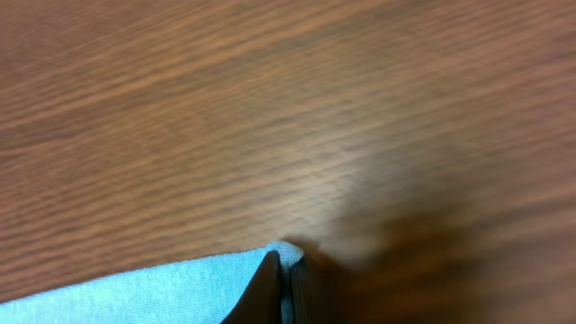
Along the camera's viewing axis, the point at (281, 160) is 4.3 inches out.
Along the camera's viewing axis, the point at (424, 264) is 3.5 inches out.
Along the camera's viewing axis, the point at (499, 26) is 3.9 inches out.
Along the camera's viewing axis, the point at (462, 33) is 4.0 inches out.
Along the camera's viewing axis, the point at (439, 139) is 3.8 inches out.
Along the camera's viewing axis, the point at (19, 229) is 5.2 inches out.
